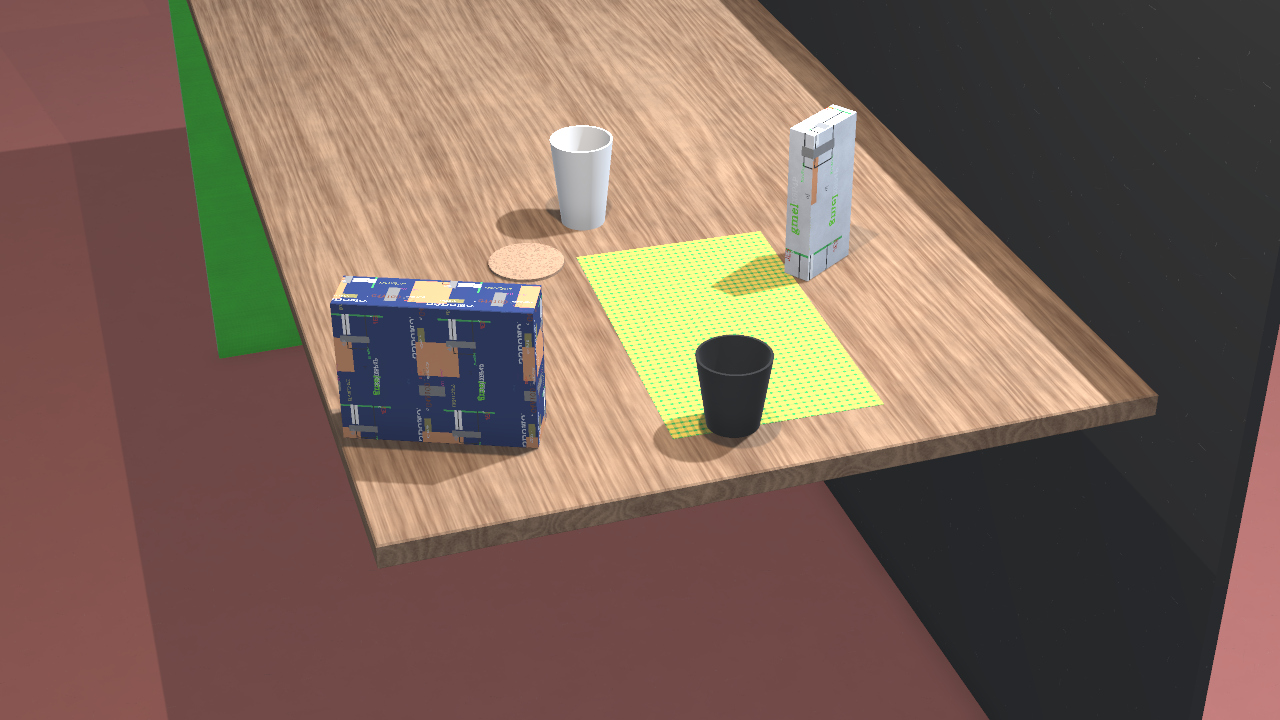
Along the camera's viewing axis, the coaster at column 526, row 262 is 7.8 ft out.
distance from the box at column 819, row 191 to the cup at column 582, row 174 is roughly 1.0 ft
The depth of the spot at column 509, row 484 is 6.5 ft.
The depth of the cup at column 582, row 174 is 7.9 ft.
